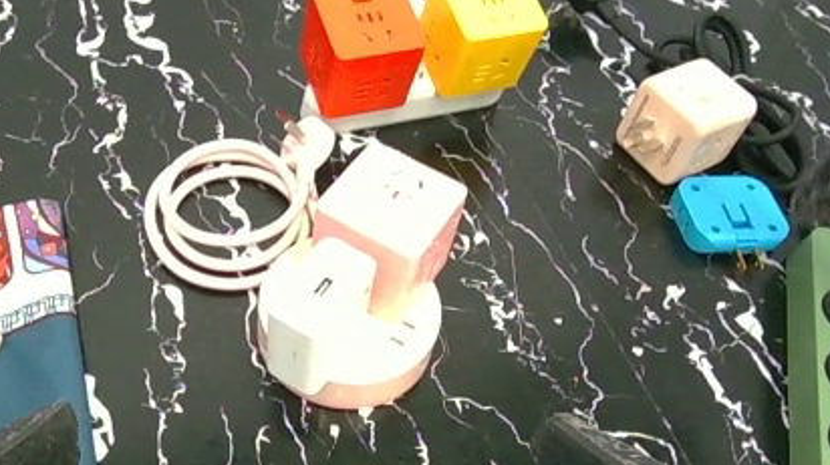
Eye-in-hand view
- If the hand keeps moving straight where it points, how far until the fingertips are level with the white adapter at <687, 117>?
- 343 millimetres.
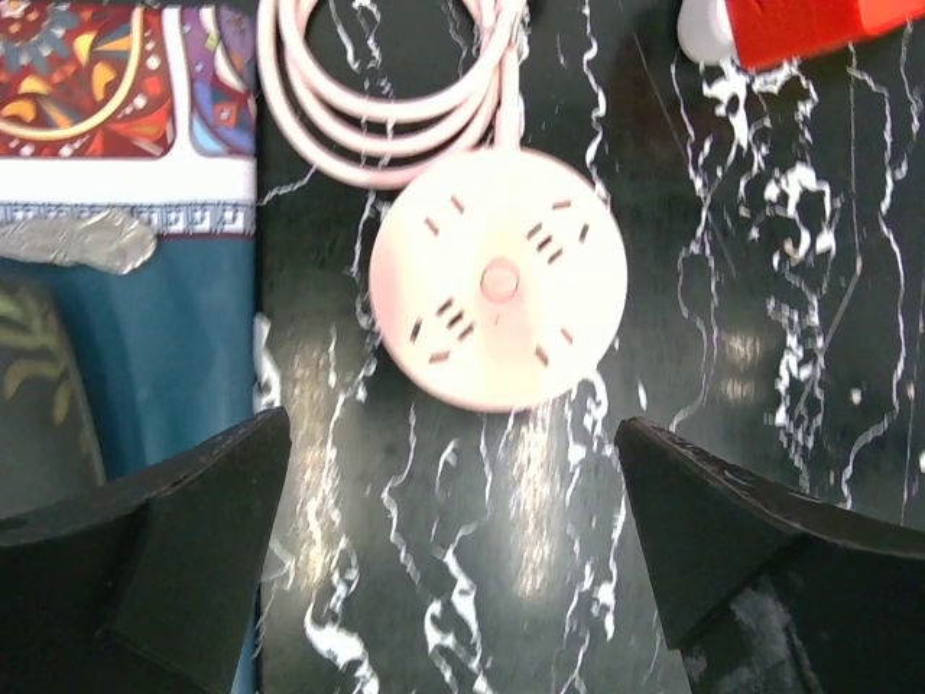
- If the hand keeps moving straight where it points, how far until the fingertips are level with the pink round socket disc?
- 84 millimetres.
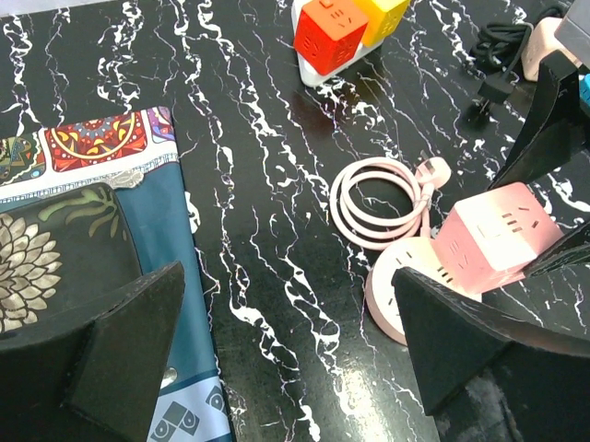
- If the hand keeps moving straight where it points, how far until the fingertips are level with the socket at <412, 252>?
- 119 millimetres.
